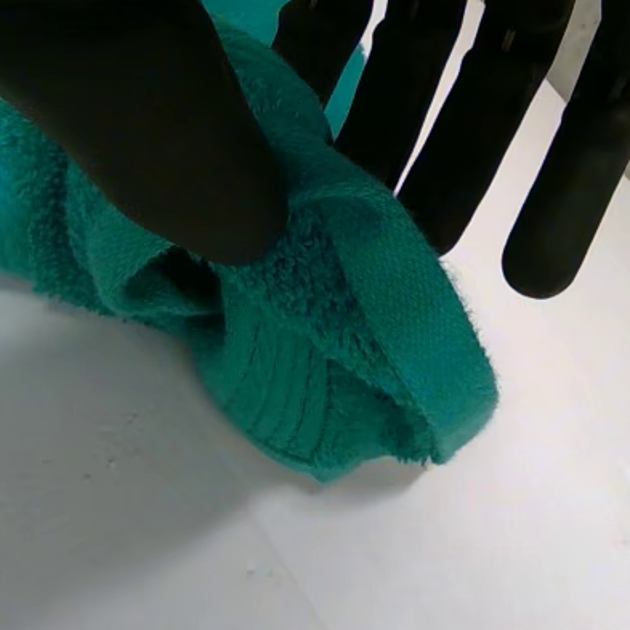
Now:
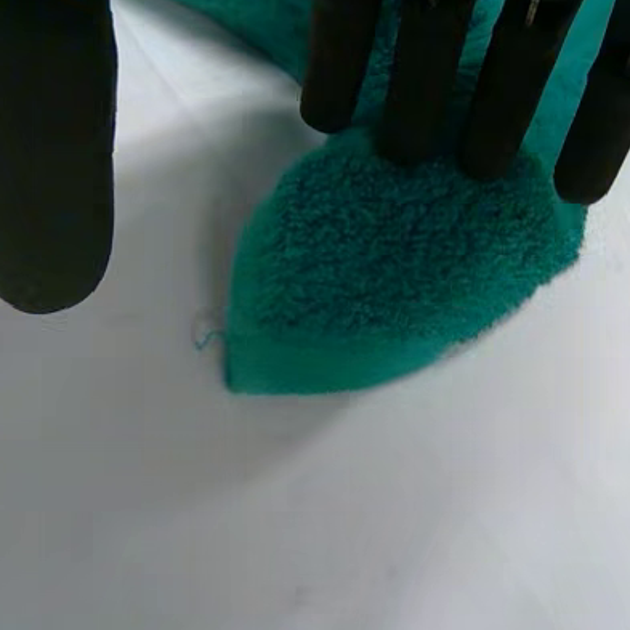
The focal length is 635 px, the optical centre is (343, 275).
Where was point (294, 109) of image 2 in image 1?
hidden
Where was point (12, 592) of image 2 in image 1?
out of view
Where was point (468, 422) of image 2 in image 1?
out of view
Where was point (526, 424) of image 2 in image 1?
out of view
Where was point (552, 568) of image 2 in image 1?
out of view
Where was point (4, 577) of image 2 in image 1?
out of view
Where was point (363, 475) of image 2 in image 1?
out of view
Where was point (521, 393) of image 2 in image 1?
out of view
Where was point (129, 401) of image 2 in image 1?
out of view
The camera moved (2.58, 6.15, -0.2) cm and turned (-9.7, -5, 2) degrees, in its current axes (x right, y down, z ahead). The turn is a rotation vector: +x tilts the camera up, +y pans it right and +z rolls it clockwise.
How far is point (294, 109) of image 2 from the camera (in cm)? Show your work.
Match in image 1: hidden, so can't triangulate
Depth ≈ 18.6 cm
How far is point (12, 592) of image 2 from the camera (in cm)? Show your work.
Match in image 1: out of view, so can't triangulate
Depth ≈ 12.1 cm
